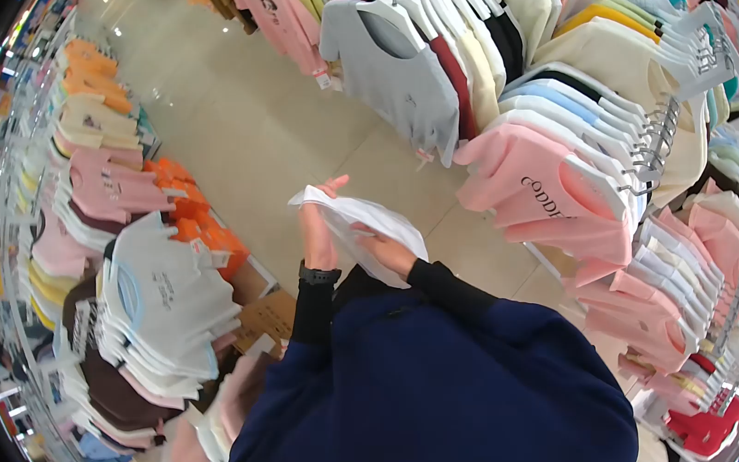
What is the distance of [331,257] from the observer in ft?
1.399

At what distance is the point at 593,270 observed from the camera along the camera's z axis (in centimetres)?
55.1

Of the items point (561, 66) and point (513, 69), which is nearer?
point (561, 66)

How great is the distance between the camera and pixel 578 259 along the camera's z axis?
611 millimetres

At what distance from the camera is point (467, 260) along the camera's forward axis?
1.558 m

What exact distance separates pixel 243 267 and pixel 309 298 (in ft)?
4.096

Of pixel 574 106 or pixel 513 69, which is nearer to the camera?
pixel 574 106

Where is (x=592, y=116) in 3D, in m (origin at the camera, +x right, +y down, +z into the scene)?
(0.393, -0.207, 0.358)

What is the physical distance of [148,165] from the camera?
1.233 meters

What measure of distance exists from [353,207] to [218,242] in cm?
113.4

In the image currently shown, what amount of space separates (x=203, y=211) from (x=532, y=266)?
6.323 ft

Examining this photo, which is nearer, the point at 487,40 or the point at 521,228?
the point at 487,40

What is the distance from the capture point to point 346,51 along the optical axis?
2.074 ft

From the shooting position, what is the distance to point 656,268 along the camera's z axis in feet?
1.407

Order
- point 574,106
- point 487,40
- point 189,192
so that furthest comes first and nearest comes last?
point 189,192
point 487,40
point 574,106

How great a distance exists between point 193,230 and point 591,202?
56.89 inches

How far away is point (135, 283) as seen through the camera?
1.804 ft

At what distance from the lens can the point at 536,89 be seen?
422 mm

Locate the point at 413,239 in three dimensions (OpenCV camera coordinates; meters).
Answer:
(0.083, 0.017, 0.530)

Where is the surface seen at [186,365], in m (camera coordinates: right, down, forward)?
(-0.485, 0.347, 0.563)

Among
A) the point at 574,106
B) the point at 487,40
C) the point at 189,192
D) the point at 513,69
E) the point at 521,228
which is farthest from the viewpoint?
the point at 189,192

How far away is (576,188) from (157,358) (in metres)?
0.978

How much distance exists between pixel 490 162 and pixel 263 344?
0.971 meters
